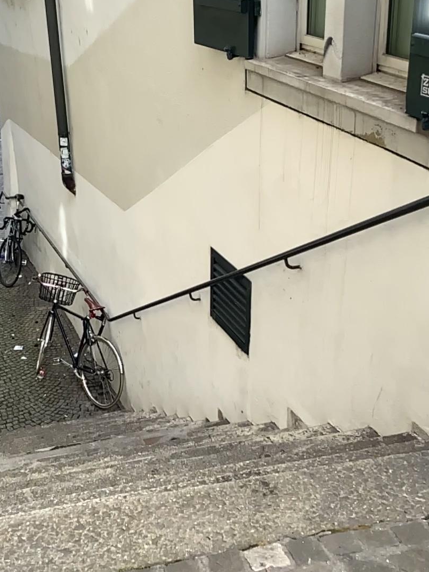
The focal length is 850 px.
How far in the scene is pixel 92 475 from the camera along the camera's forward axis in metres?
3.25

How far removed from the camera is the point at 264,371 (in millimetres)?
4693

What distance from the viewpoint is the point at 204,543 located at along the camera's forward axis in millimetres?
2234

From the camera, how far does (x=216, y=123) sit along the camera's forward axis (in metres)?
4.64

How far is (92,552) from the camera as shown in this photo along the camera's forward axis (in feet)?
7.23

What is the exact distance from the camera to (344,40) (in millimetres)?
3557

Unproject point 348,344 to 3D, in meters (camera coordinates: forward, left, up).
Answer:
(3.78, -0.59, -0.25)

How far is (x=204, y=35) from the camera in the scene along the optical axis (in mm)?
4234

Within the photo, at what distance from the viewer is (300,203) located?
158 inches

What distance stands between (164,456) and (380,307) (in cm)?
109

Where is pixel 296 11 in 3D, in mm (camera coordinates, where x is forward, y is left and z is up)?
(4081, -393, 1315)

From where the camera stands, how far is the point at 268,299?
14.9 feet

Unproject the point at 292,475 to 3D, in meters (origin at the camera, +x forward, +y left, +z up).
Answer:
(2.54, -0.23, -0.56)

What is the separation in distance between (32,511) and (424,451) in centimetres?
120
